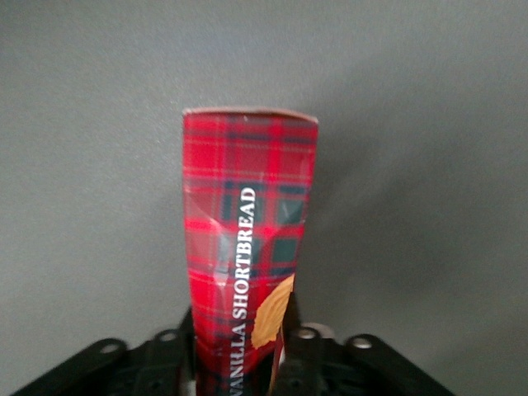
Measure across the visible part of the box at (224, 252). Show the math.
Real size ≈ 3.8 cm
Edges: (186, 252), (296, 252)
Size in the image = 296 - 186 = 110 px
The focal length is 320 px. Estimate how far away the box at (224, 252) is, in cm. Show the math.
Distance from the camera = focal length * real size / size in the image = 320 * 3.8 / 110 = 11.1 cm
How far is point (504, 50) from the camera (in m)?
0.18
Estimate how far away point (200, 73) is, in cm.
18.5
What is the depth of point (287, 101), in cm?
18.7
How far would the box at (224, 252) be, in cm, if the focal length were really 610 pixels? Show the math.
Distance from the camera = focal length * real size / size in the image = 610 * 3.8 / 110 = 21.1 cm
